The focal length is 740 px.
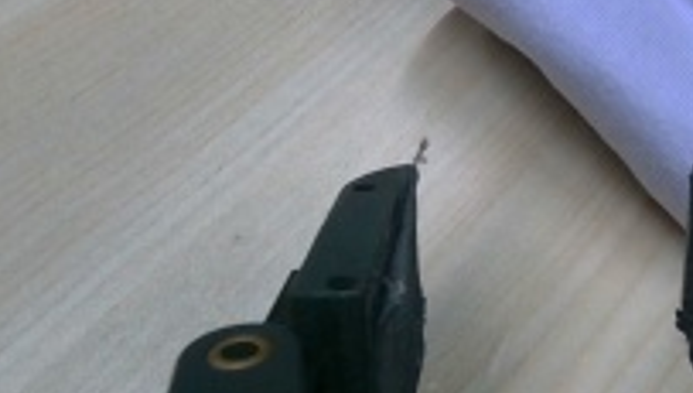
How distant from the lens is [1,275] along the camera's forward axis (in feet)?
0.440

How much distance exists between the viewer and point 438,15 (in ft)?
0.533

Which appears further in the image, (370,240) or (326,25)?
(326,25)

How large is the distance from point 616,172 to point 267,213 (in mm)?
71

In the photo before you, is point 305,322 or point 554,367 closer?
point 305,322

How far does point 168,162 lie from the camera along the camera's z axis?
0.472 feet

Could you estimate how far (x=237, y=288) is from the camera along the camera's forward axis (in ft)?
0.443

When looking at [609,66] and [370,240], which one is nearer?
[370,240]

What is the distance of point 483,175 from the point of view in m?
0.147

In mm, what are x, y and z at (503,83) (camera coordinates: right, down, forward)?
(34, -24, 156)

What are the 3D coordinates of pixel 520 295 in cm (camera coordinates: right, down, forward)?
(3.3, 1.9, 13.7)

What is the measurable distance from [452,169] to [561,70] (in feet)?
0.095

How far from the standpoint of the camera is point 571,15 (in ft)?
0.446

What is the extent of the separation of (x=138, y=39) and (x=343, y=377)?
0.331ft

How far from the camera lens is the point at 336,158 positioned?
146 mm

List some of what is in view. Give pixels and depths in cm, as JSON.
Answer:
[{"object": "folded lavender cloth", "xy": [660, 18], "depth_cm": 14.2}]

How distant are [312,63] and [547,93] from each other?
50 mm

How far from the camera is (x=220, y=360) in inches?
2.77
